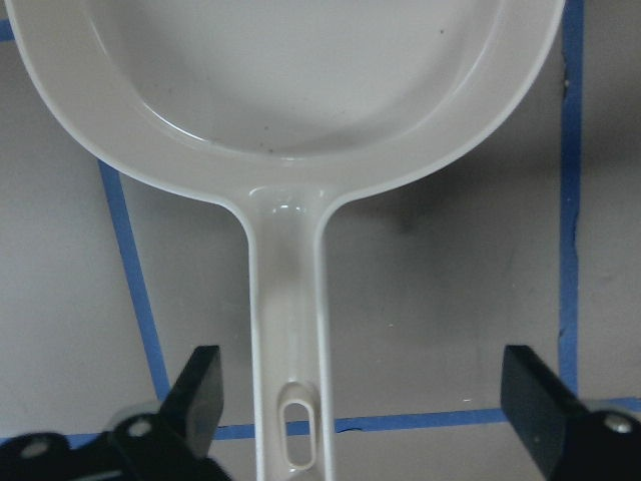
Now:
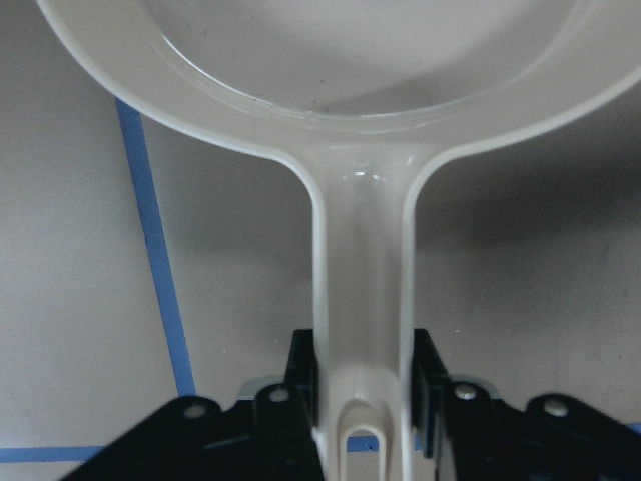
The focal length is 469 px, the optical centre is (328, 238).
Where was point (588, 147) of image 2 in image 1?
[491, 167]
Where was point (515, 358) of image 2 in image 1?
[442, 348]
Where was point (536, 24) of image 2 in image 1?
[438, 67]
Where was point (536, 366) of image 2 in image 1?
[461, 354]
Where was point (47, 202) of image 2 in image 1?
[36, 220]
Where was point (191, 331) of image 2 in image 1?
[162, 329]
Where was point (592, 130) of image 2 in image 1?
[494, 153]
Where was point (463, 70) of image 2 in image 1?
[380, 106]
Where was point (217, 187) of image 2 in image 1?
[180, 206]
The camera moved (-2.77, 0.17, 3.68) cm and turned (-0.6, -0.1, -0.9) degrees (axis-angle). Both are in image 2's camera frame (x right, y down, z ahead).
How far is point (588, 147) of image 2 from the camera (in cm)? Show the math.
In image 1: (491, 167)
Lens distortion: small
Corrected for the turn = (491, 167) rotated by (0.6, 0.1, 0.9) degrees = (493, 165)
Shift in x = 493 - 588 = -95 px
Pixels from centre = 493 - 328 = 165 px
Depth = (focal length × move right - pixels from centre × move ahead) / shift = (469 × (-2.77) - 165 × 3.68) / (-95) = (-1299.13 - 607.2) / (-95) = -1906.33 / (-95) = 20.1 cm
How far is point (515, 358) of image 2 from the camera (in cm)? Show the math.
In image 1: (442, 348)
Lens distortion: small
Corrected for the turn = (442, 348) rotated by (0.6, 0.1, 0.9) degrees = (441, 345)
Shift in x = 441 - 515 = -74 px
Pixels from centre = 441 - 328 = 113 px
Depth = (focal length × move right - pixels from centre × move ahead) / shift = (469 × (-2.77) - 113 × 3.68) / (-74) = (-1299.13 - 415.84) / (-74) = -1714.97 / (-74) = 23.2 cm
